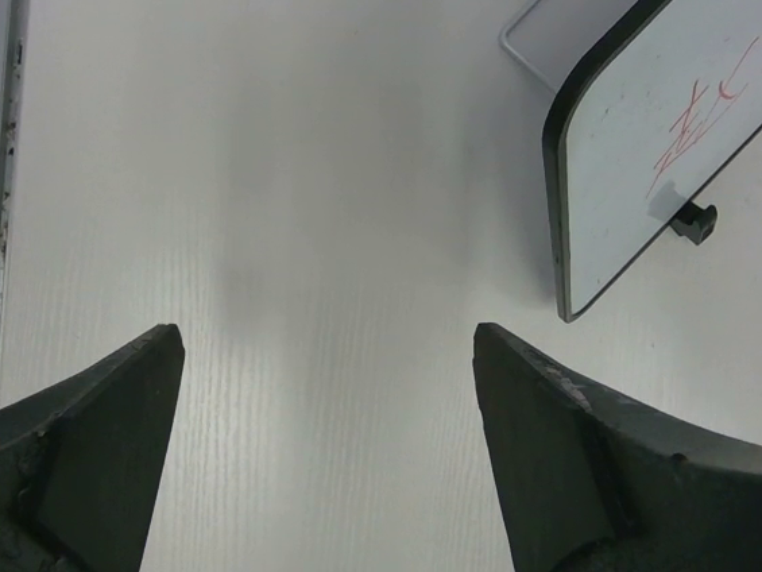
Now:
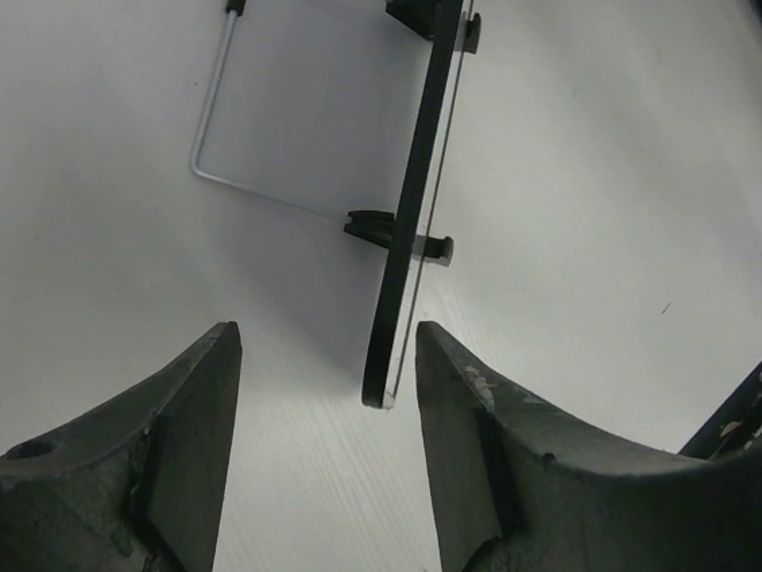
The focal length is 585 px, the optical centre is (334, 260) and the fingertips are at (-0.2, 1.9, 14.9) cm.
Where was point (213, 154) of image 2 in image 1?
[525, 31]
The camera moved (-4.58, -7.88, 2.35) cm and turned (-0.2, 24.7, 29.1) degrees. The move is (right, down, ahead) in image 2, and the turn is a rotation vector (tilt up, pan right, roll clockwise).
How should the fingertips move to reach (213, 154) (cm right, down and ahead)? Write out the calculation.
Match in image 1: (525, 31)
Lens distortion: small
Corrected for the turn = (525, 31) rotated by (0.2, -24.7, -29.1) degrees = (142, 29)
Shift in y = 29 − 154 = -125 px
Pixels from centre = 29 − 260 = -231 px
Depth = (focal length × move down − pixels from centre × move ahead) ÷ shift = (585 × (-7.88) − (-231) × 2.35) ÷ (-125) = (-4609.8 − (-542.85)) ÷ (-125) = -4066.95 ÷ (-125) = 32.5 cm
Right of the camera = (x − centre x) × depth ÷ focal length = (213 − 334) × 32.5 ÷ 585 = -6.7 cm
Down from the camera = (y − centre y) × depth ÷ focal length = (154 − 260) × 32.5 ÷ 585 = -5.9 cm
From the fingertips = (right, down, depth) − fingertips = (-6.7, -5.9, 32.5) − (-0.2, 1.9, 14.9) = (-6.5, -7.8, 17.6) cm
Between the fingers? no
